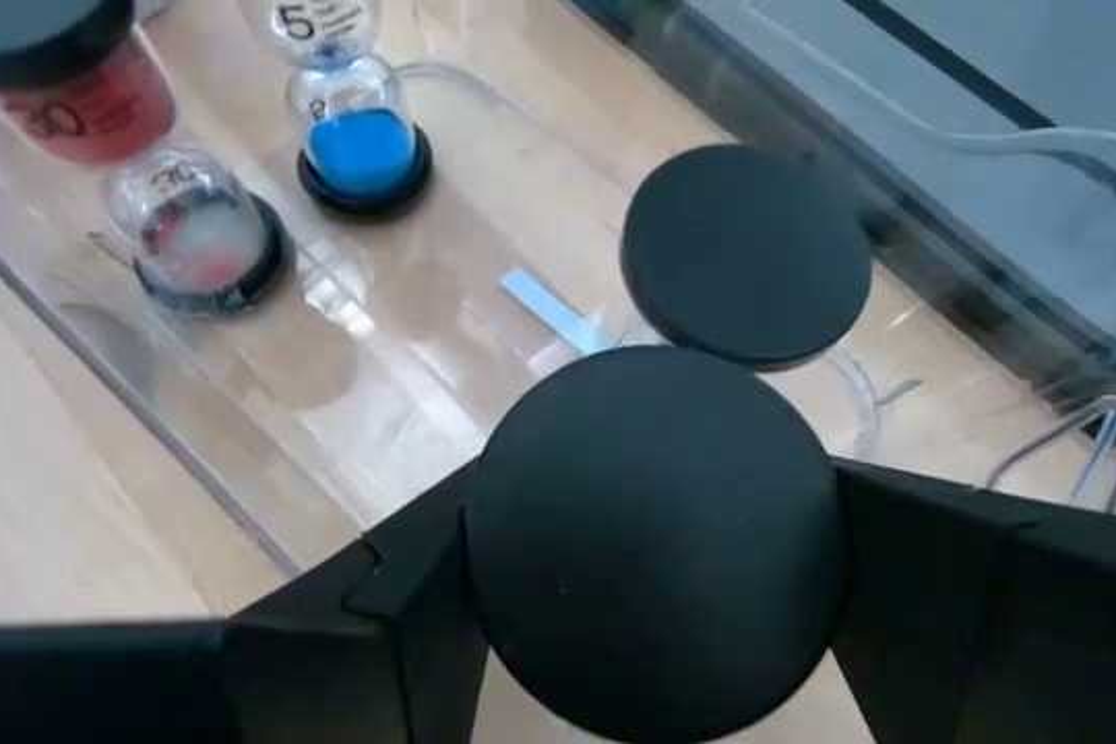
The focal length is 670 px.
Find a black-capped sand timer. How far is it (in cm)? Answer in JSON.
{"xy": [366, 153], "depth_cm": 22.1}
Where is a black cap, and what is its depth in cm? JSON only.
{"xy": [7, 44], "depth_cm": 12.5}
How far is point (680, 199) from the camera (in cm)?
12.6
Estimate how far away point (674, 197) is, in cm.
12.6
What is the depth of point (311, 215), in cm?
23.7
